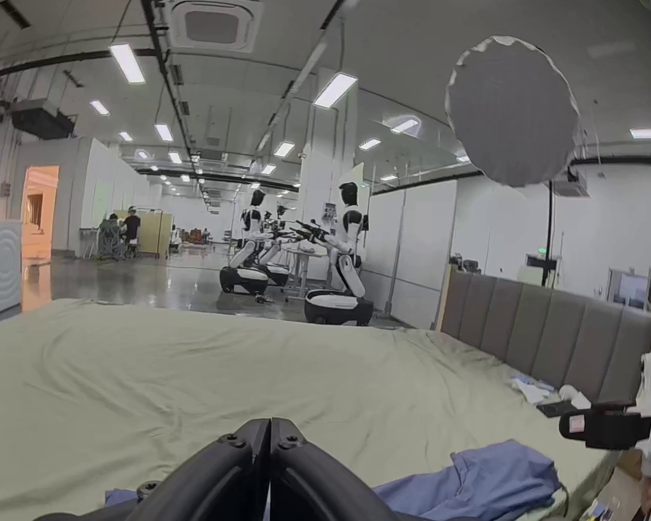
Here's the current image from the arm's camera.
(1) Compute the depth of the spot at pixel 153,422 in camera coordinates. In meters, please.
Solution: Looking through the camera, the spot at pixel 153,422 is about 0.372 meters away.
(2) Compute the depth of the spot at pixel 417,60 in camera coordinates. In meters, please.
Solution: Looking through the camera, the spot at pixel 417,60 is about 5.310 meters away.
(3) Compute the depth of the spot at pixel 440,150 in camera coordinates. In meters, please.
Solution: Looking through the camera, the spot at pixel 440,150 is about 9.132 meters away.
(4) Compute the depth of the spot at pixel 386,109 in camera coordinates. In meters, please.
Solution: Looking through the camera, the spot at pixel 386,109 is about 7.805 meters away.
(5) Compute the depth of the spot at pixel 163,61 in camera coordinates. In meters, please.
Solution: Looking through the camera, the spot at pixel 163,61 is about 3.524 meters away.
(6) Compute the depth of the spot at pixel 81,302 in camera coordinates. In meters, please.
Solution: Looking through the camera, the spot at pixel 81,302 is about 0.903 meters away.
